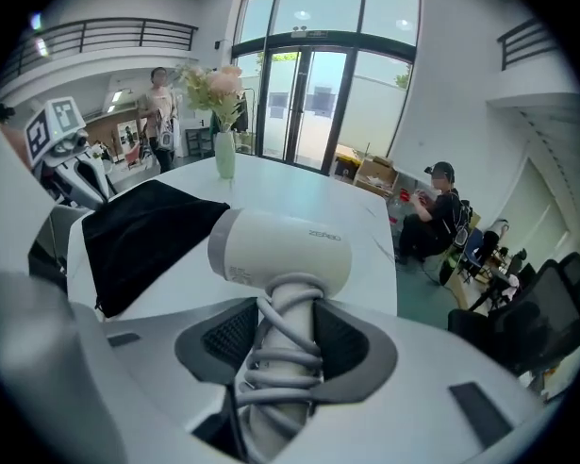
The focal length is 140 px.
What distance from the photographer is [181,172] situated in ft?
1.292

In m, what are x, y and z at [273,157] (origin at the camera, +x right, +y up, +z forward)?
(-0.358, 1.668, 2.980)

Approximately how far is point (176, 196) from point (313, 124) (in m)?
2.860

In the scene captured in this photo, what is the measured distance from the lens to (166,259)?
15.4 cm

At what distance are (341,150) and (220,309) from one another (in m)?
2.891

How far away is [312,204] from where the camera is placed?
0.330 metres

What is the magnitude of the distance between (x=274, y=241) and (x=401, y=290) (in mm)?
1491

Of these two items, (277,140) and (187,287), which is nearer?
(187,287)

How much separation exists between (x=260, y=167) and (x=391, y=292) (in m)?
0.516

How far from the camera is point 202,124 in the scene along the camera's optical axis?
8.791 ft

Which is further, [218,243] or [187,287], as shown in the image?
[187,287]

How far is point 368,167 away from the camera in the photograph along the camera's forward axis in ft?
5.792

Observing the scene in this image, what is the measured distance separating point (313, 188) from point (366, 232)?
7.91 inches

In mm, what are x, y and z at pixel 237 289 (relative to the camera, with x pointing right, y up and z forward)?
(-62, -68, 157)

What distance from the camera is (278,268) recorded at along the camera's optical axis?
10.1 cm

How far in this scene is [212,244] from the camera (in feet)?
0.332

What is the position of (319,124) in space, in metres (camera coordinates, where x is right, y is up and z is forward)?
(0.546, 1.985, 2.222)

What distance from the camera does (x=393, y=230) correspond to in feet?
5.054

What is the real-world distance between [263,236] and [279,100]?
3.339m

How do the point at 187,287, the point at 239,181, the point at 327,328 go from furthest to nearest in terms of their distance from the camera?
the point at 239,181 → the point at 187,287 → the point at 327,328

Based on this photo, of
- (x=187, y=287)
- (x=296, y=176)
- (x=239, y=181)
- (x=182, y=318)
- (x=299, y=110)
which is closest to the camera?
(x=182, y=318)

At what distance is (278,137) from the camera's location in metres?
2.660

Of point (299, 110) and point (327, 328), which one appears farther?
point (299, 110)
